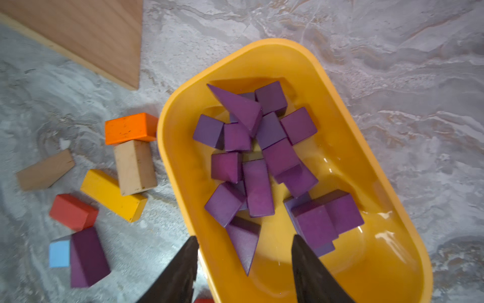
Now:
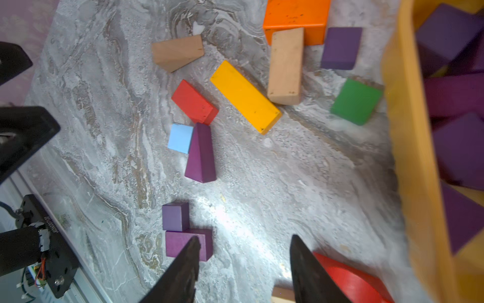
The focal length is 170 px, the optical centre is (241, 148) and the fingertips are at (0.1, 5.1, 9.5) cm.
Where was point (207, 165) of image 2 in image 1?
[95, 265]
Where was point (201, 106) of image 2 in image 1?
[77, 215]
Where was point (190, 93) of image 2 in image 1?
[66, 206]
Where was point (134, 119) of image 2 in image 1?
[19, 244]
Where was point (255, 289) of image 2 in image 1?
out of view
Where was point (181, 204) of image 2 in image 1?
out of view
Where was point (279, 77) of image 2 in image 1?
[126, 180]
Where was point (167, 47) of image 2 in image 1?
[34, 171]
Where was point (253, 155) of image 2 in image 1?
[135, 238]
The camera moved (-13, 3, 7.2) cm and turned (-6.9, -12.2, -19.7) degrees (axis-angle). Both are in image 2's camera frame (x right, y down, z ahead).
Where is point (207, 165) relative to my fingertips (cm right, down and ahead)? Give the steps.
Same point in image 1: (95, 265)
Lens distortion: small
Without the rotation = (95, 265) rotated by (6.9, 12.2, 19.7) degrees = (133, 184)
Parallax in x = 133 - 207 = -74 px
Pixels from centre = 133 - 241 = -108 px
Depth = (focal length × move right - pixels from centre × move ahead) / parallax = (170 × (-13) - (-108) × 7.2) / (-74) = (-2210 - (-777.6)) / (-74) = -1432.4 / (-74) = 19.4 cm
Right of the camera = (x - centre x) × depth / focal length = (207 - 241) × 19.4 / 170 = -3.9 cm
Down from the camera = (y - centre y) × depth / focal length = (165 - 148) × 19.4 / 170 = 1.9 cm
From the fingertips = (right, down, depth) - fingertips = (-3.9, 1.9, 19.4) - (0.1, 5.1, 9.5) = (-4.0, -3.2, 9.9) cm
Would closing now pinch that exact spot? no
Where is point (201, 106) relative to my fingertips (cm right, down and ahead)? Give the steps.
Same point in image 1: (77, 215)
Lens distortion: small
Without the rotation = (77, 215) rotated by (6.9, 12.2, 19.7) degrees = (131, 141)
Parallax in x = 131 - 201 = -70 px
Pixels from centre = 131 - 241 = -110 px
Depth = (focal length × move right - pixels from centre × move ahead) / parallax = (170 × (-13) - (-110) × 7.2) / (-70) = (-2210 - (-792)) / (-70) = -1418 / (-70) = 20.3 cm
Right of the camera ≈ -4.9 cm
Down from the camera ≈ -4.7 cm
From the fingertips = (right, down, depth) - fingertips = (-4.9, -4.7, 20.3) - (0.1, 5.1, 9.5) = (-5.0, -9.8, 10.8) cm
Would closing now pinch that exact spot? no
